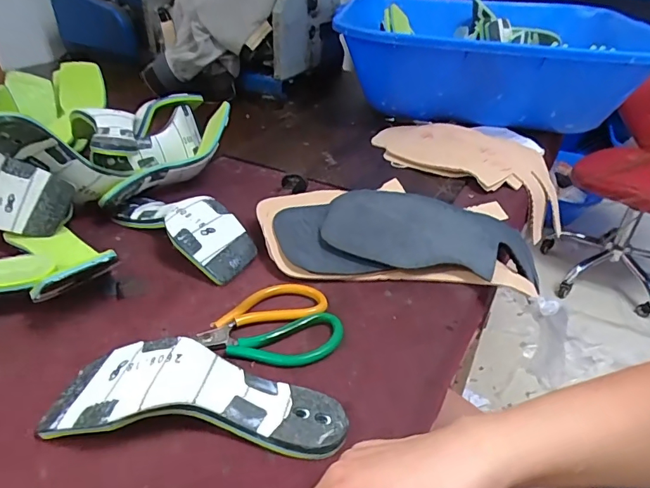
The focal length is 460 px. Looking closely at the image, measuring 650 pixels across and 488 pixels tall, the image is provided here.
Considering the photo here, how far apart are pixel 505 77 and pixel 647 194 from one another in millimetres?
832

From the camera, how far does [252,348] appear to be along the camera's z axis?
0.419 meters

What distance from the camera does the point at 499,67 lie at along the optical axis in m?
0.746

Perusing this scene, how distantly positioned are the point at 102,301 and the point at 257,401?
216mm

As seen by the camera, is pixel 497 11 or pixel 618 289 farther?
pixel 618 289

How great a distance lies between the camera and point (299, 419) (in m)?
0.350

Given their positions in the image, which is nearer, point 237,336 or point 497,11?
point 237,336

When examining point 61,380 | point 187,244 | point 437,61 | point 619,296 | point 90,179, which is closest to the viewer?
point 61,380

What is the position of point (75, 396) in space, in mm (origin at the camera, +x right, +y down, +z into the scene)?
(-191, 117, 354)

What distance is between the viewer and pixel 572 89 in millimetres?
779

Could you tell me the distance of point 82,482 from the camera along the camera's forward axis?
31.9cm

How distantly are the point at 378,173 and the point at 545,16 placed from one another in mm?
714

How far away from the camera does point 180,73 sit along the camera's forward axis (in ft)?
2.793

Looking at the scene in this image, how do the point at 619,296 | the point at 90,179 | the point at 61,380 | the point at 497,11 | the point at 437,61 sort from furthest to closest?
the point at 619,296, the point at 497,11, the point at 437,61, the point at 90,179, the point at 61,380

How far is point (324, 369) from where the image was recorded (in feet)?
1.335

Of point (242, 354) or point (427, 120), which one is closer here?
point (242, 354)

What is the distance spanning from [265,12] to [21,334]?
866mm

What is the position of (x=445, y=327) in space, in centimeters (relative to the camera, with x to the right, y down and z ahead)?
(12.0, 8.3, 46.0)

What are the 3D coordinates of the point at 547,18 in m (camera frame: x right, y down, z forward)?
(0.523, -0.530, 1.084)

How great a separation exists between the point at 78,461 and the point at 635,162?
5.179 feet

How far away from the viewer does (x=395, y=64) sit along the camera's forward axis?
77.2 centimetres

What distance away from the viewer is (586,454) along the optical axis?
10.34 inches

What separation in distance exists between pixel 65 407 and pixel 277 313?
0.619ft
